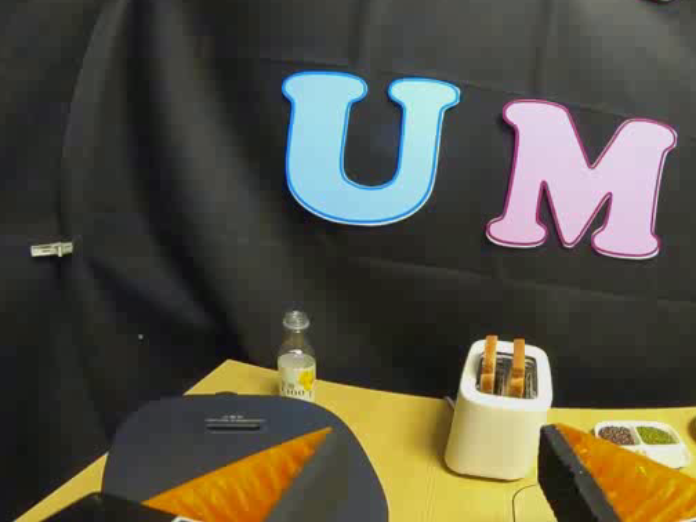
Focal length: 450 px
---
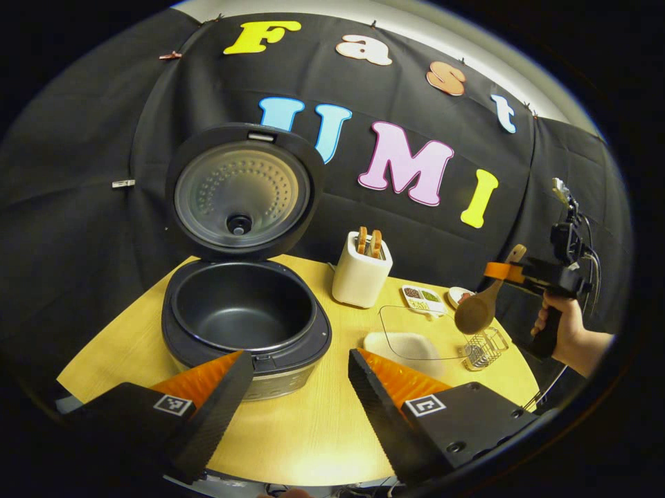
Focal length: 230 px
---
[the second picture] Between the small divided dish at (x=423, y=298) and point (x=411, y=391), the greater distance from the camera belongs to the small divided dish at (x=423, y=298).
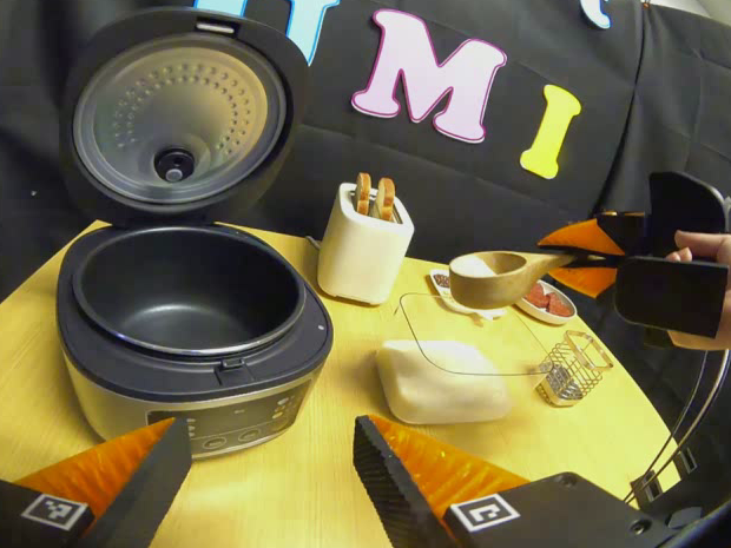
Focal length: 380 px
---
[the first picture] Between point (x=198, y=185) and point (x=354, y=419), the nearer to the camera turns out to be point (x=354, y=419).
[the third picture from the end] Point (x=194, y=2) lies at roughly 76.1 centimetres from the camera.
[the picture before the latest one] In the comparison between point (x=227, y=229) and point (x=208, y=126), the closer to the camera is point (x=227, y=229).
